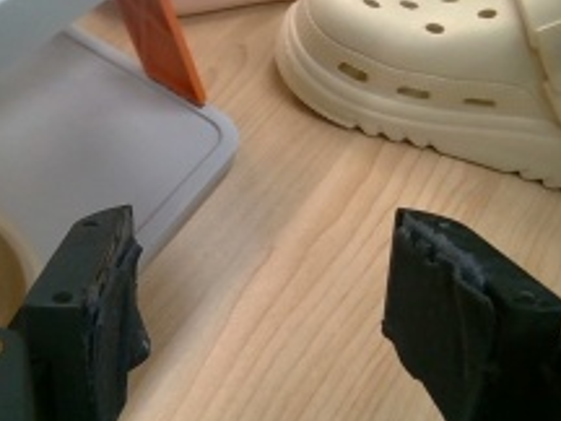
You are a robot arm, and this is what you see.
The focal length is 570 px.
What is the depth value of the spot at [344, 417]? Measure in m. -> About 0.242 metres.
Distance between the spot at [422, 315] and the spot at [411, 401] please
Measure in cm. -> The distance is about 17.7 centimetres.
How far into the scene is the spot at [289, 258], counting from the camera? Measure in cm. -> Approximately 28.2 centimetres.
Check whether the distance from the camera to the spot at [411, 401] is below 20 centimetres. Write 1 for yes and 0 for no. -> 0
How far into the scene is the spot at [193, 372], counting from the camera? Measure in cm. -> The depth is 23.3 centimetres.
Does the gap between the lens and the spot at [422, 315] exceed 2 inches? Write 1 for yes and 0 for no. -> 1
